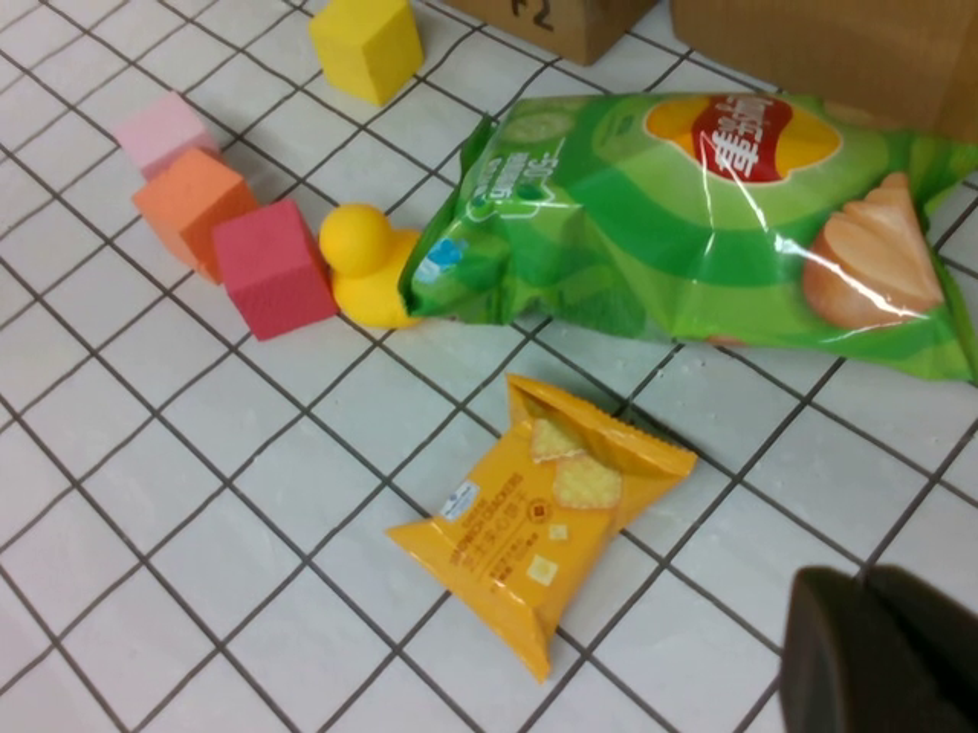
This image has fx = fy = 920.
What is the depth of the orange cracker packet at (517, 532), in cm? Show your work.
Real size ≈ 7.6 cm
Edges: (468, 603), (601, 413)
Apparent size = √((601 − 468)² + (603 − 413)²) = 232 px
Depth = focal length × real size ÷ apparent size = 920 × 7.6 ÷ 232 = 30.1 cm
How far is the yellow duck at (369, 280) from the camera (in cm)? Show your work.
Real size ≈ 4.6 cm
Edges: (369, 205), (369, 326)
Apparent size = 326 − 205 = 121 px
Depth = focal length × real size ÷ apparent size = 920 × 4.6 ÷ 121 = 35.0 cm
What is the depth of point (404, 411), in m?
0.347
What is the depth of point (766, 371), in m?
0.331
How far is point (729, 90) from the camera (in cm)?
40.4
